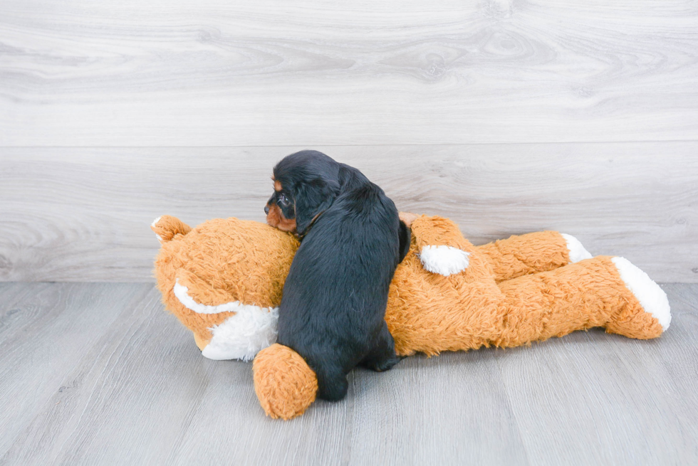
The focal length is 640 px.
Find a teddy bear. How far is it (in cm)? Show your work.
Pixel: (418, 295)
Endpoints: (165, 295), (664, 295)
Size in pixels = 664 - 165 = 499 px
Actual size ≈ 57.9 cm
Distance from the camera = focal length × actual size / size in pixels = 640 × 57.9 / 499 = 74.3 cm
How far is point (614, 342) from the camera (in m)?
0.778
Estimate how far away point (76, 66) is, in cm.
88.0
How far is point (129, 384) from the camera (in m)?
0.737
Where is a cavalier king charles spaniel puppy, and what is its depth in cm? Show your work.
Pixel: (337, 267)
Endpoints: (324, 154), (345, 393)
Size in pixels = √((345 - 324)² + (393 - 154)²) = 240 px
Actual size ≈ 25.3 cm
Distance from the camera = focal length × actual size / size in pixels = 640 × 25.3 / 240 = 67.5 cm
